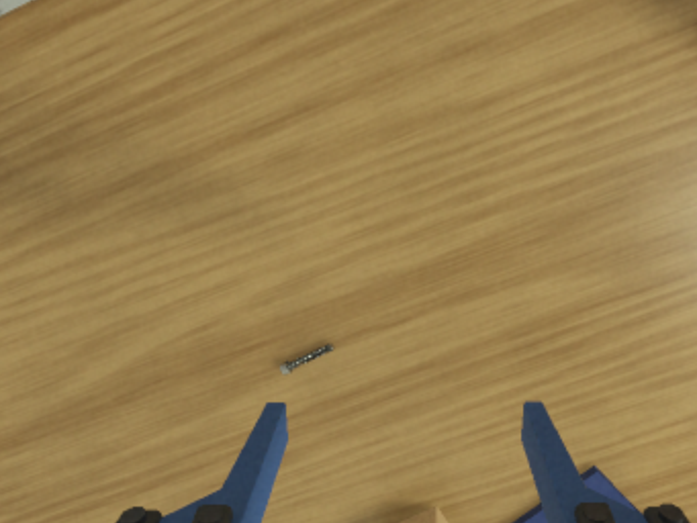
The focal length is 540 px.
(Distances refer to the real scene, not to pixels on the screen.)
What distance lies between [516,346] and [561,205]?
0.07 metres

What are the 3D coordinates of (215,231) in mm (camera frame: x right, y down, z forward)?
(-60, -14, 260)

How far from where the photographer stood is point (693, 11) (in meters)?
0.20

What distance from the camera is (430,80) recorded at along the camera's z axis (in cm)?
22.4

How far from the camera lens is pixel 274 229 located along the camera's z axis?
0.26 meters

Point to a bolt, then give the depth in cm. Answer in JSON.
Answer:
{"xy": [305, 358], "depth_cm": 26.9}

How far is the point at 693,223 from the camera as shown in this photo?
225 millimetres

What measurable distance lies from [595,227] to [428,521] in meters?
0.18

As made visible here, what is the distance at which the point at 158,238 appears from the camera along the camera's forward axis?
265mm

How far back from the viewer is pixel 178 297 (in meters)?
0.27

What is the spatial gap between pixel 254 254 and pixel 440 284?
88mm

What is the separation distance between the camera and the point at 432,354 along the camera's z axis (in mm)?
264

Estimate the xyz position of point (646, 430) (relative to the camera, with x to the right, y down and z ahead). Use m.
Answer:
(0.152, 0.086, 0.261)

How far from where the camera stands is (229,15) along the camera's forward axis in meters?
0.23
